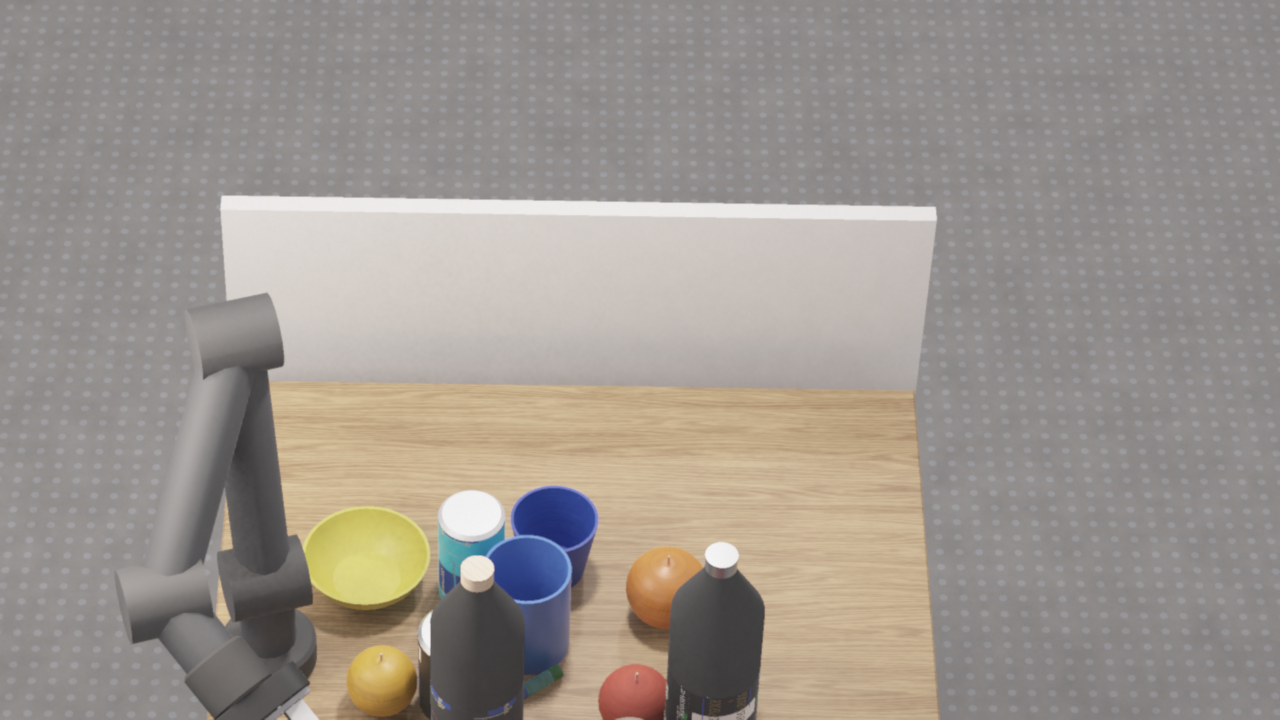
Let me know the depth of the bottle at column 477, row 649. Answer: 11.6 feet
How far off is the bottle at column 477, row 649 from the battery at column 542, row 680? Answer: 0.9 feet
distance from camera to the cup at column 559, row 522? Answer: 12.9 feet
Compared with the battery at column 542, row 680, is the surface at column 213, row 573 closer to the camera? Answer: Nope
Depth of the surface at column 856, row 422 from the viewer? Answer: 13.4 feet
please estimate depth for the surface at column 550, row 646 Answer: 12.5 feet
what depth is the surface at column 281, row 609 at Answer: 12.2 feet
